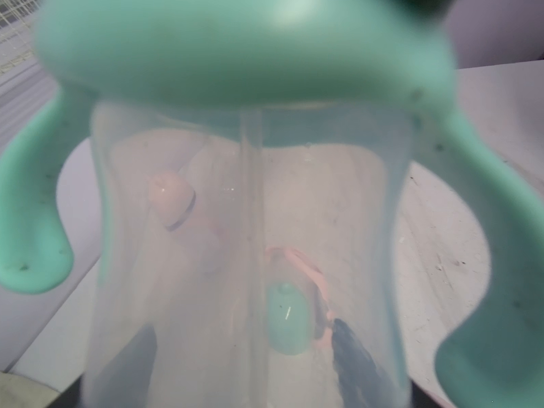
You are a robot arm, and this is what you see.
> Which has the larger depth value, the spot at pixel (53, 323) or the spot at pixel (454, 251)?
the spot at pixel (53, 323)
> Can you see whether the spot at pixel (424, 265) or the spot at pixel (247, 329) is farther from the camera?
the spot at pixel (424, 265)
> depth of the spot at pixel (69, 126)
5.9 centimeters
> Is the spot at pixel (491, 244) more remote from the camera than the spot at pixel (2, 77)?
no
